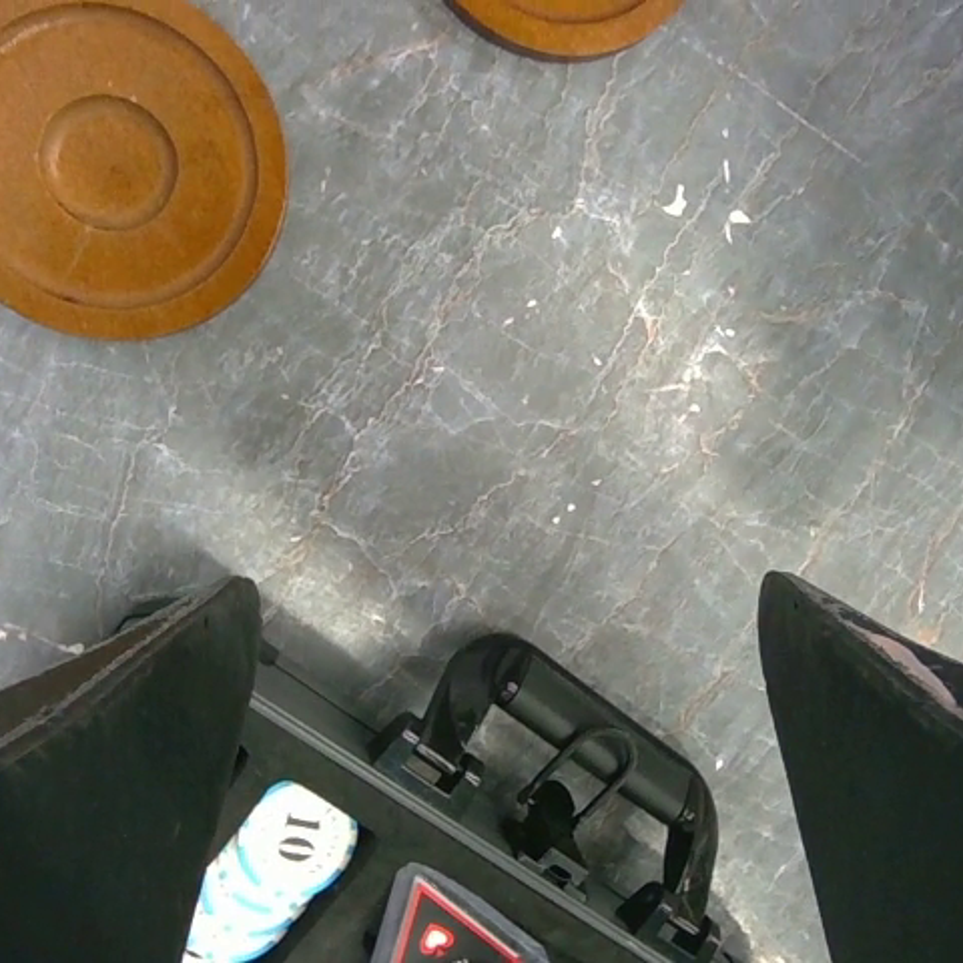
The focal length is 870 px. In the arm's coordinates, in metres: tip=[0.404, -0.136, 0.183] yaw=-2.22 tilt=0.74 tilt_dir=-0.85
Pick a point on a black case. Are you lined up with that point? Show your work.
Black case: pixel (558, 771)
Spot straight below the gripper: (426, 461)
Gap right in the picture: about 0.049 m
Gap up in the picture: about -0.127 m
Picture right, in the arm's axes = (cos(yaw), sin(yaw)) = (cos(-2.22), sin(-2.22)) = (-0.605, -0.797)
Picture up, in the arm's axes = (-sin(yaw), cos(yaw)) = (0.797, -0.605)
Move = gap right * picture right + gap up * picture up = 0.049 * (-0.605, -0.797) + (-0.127) * (0.797, -0.605) = (-0.131, 0.038) m
New position = tip + move = (0.404, -0.136) + (-0.131, 0.038) = (0.273, -0.098) m
Length of the move = sqrt((-0.131)^2 + 0.038^2) = 0.136 m
Lined up (within 0.02 m)? 0.136 >= 0.02, so no
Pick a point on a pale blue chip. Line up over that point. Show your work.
Pale blue chip: pixel (277, 869)
Spot straight below the gripper: (426, 461)
Gap right in the picture: about -0.056 m
Gap up in the picture: about -0.129 m
Picture right, in the arm's axes = (cos(yaw), sin(yaw)) = (cos(-2.22), sin(-2.22)) = (-0.605, -0.797)
Picture up, in the arm's axes = (-sin(yaw), cos(yaw)) = (0.797, -0.605)
Move = gap right * picture right + gap up * picture up = -0.056 * (-0.605, -0.797) + (-0.129) * (0.797, -0.605) = (-0.069, 0.123) m
New position = tip + move = (0.404, -0.136) + (-0.069, 0.123) = (0.335, -0.013) m
Length of the move = sqrt((-0.069)^2 + 0.123^2) = 0.141 m
Lined up already (within 0.02 m)? 0.141 >= 0.02, so no
